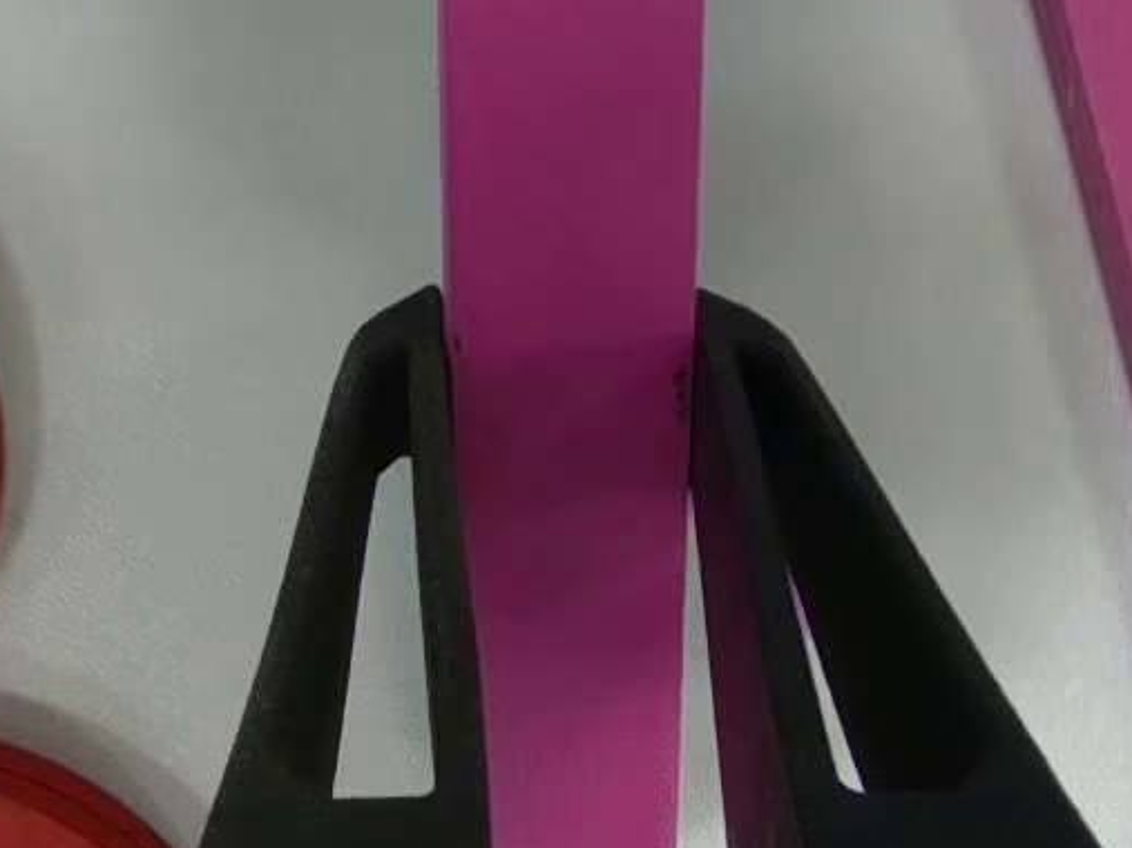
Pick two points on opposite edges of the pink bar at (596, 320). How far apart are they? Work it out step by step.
True size ≈ 2.0 cm
Edge pixels: (445, 320), (695, 320)
Apparent size = 695 − 445 = 250 px
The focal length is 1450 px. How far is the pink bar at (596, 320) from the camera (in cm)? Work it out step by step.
Distance = focal length × true size / apparent size = 1450 × 2.0 / 250 = 11.6 cm
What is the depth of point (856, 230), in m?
0.133
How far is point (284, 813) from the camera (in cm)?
7.9
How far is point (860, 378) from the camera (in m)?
0.136
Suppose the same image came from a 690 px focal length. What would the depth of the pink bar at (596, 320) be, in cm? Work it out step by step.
Distance = focal length × true size / apparent size = 690 × 2.0 / 250 = 5.5 cm
